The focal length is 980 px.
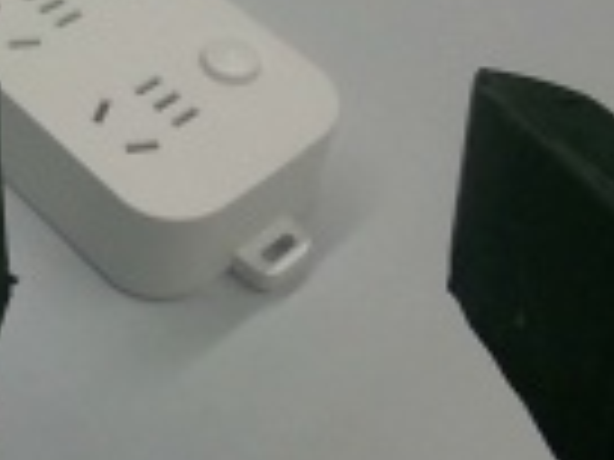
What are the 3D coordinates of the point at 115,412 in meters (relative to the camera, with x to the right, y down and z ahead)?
(-0.043, 0.040, 0.213)

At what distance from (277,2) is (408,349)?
0.414ft

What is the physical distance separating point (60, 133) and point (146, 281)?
0.040 metres

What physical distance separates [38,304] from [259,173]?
6.0 cm

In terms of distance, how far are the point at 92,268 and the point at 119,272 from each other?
0.039ft

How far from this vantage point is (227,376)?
22.5cm

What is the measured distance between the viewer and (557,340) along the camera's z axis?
0.316ft

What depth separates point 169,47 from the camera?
242 millimetres

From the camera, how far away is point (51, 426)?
0.681ft

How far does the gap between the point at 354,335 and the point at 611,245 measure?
155 mm

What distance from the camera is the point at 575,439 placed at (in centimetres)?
9.4

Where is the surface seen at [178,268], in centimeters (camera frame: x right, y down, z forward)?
(-3.0, 0.9, 22.4)

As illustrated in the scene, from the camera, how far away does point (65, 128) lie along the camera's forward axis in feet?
0.715

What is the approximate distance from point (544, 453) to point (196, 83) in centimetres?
11.7

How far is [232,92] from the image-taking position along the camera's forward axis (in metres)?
0.237

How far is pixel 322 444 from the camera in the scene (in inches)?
8.67

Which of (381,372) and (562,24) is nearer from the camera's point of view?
(381,372)

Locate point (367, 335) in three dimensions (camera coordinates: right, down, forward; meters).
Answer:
(0.013, 0.025, 0.241)

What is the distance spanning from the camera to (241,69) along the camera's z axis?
0.788ft
